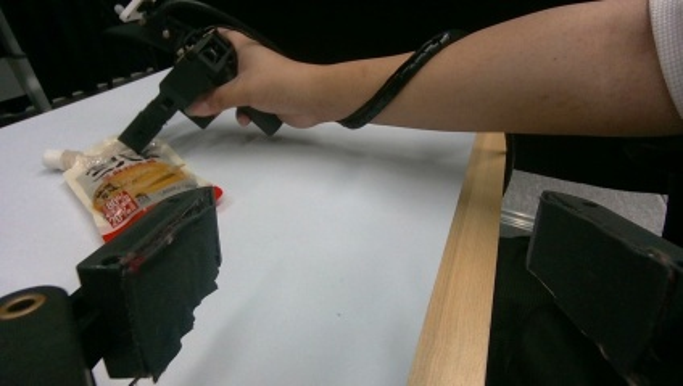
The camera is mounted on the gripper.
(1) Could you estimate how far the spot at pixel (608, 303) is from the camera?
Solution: I'd estimate 2.8in.
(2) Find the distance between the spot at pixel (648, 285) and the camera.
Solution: Its depth is about 2.5in.
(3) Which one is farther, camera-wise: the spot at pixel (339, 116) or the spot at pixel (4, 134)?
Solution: The spot at pixel (4, 134), by depth.
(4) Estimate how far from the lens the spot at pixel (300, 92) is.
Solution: 12.3in, roughly.
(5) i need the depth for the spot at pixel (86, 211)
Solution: The spot at pixel (86, 211) sits about 11.3in away.
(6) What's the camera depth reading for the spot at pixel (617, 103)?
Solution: Maybe 9.2in.
